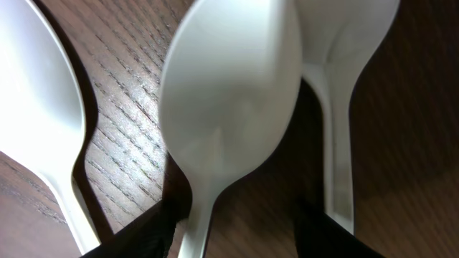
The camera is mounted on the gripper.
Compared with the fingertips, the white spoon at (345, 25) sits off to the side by 34mm to the right.
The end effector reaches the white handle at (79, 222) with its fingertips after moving 60mm to the left, 2mm down and 4mm back.
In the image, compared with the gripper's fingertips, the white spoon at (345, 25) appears higher.
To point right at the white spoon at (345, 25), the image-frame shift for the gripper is up.
